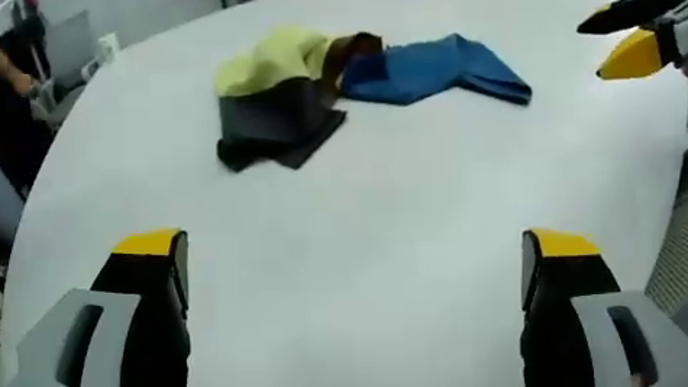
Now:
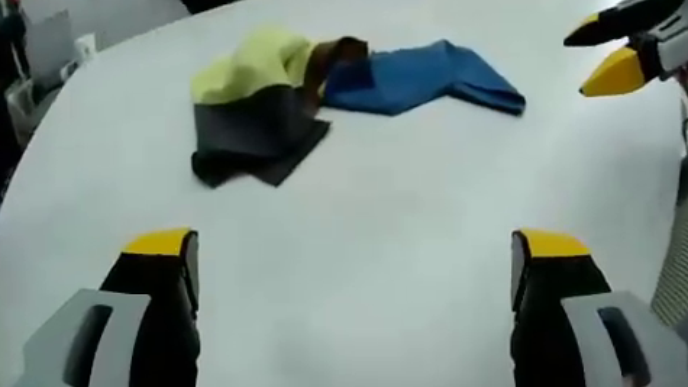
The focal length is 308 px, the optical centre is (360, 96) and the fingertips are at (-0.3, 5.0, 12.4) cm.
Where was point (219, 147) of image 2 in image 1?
[243, 134]
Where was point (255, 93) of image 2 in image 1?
[276, 85]
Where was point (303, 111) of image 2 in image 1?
[321, 102]
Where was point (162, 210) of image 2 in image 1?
[186, 197]
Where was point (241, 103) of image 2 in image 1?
[262, 95]
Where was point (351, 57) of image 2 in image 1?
[366, 51]
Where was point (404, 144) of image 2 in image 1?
[417, 133]
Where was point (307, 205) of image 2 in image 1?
[324, 193]
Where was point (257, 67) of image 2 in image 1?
[277, 61]
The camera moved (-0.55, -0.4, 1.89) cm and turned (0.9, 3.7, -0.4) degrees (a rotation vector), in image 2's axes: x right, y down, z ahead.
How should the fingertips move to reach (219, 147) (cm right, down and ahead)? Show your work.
Match in image 1: (243, 134)
Lens distortion: small
Corrected for the turn = (243, 134) rotated by (-0.9, -3.7, 0.4) degrees = (219, 139)
Parallax in y = 139 - 147 = -8 px, too small to triangulate
Depth by eye ≈ 24.1 cm
Right of the camera ≈ -12.1 cm
Down from the camera ≈ 4.3 cm
Offset = (right, down, depth) - fingertips = (-12.1, 4.3, 24.1) - (-0.3, 5.0, 12.4) = (-11.8, -0.7, 11.7) cm
Is that point where the fingertips would close? no
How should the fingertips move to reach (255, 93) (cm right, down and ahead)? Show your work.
Match in image 1: (276, 85)
Lens distortion: small
Corrected for the turn = (276, 85) rotated by (-0.9, -3.7, 0.4) degrees = (254, 89)
Parallax in y = 89 - 93 = -4 px, too small to triangulate
Depth by eye ≈ 27.2 cm
Right of the camera ≈ -9.7 cm
Down from the camera ≈ -0.3 cm
Offset = (right, down, depth) - fingertips = (-9.7, -0.3, 27.2) - (-0.3, 5.0, 12.4) = (-9.4, -5.3, 14.8) cm
Is that point where the fingertips would close? no
